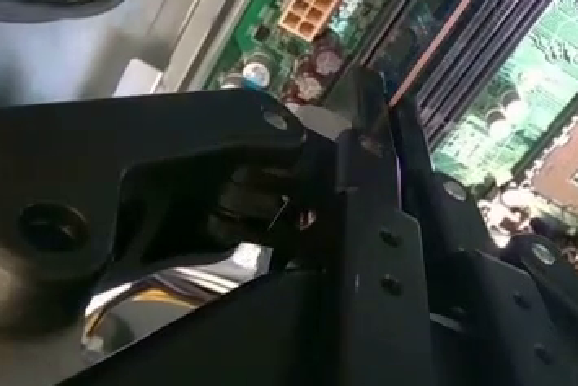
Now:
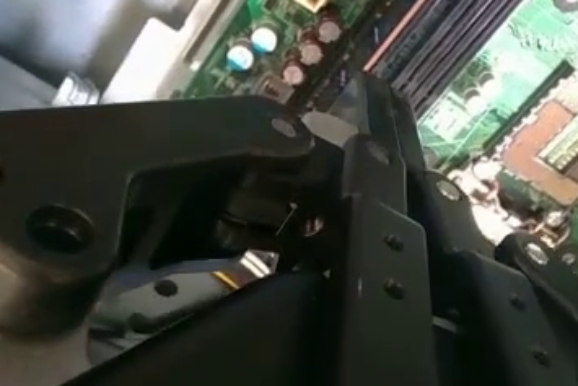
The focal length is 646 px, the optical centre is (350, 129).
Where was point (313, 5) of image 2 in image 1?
[307, 34]
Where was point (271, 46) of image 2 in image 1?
[265, 81]
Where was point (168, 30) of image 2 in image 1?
[153, 69]
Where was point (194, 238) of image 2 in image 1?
on the gripper
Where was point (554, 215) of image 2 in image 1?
out of view
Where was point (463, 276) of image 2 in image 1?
on the gripper
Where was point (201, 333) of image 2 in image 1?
on the gripper
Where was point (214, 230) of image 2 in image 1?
on the gripper
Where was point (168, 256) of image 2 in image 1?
on the gripper
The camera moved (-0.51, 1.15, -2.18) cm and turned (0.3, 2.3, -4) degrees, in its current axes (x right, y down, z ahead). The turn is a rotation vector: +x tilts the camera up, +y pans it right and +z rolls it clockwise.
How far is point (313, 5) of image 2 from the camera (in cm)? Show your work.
Match in image 1: (307, 34)
Lens distortion: small
Corrected for the turn = (307, 34) rotated by (-0.3, -2.3, 4) degrees = (288, 33)
Shift in y = 33 − 5 = 28 px
Pixels from centre = 33 − 129 = -96 px
Depth = (focal length × move down − pixels from centre × move ahead) ÷ shift = (646 × 1.15 − (-96) × (-2.18)) ÷ 28 = (742.9 − 209.28) ÷ 28 = 533.62 ÷ 28 = 19.1 cm
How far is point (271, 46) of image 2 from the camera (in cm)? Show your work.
Match in image 1: (265, 81)
Lens distortion: small
Corrected for the turn = (265, 81) rotated by (-0.3, -2.3, 4) degrees = (242, 77)
Shift in y = 77 − 46 = 31 px
Pixels from centre = 77 − 129 = -52 px
Depth = (focal length × move down − pixels from centre × move ahead) ÷ shift = (646 × 1.15 − (-52) × (-2.18)) ÷ 31 = (742.9 − 113.36) ÷ 31 = 629.54 ÷ 31 = 20.3 cm
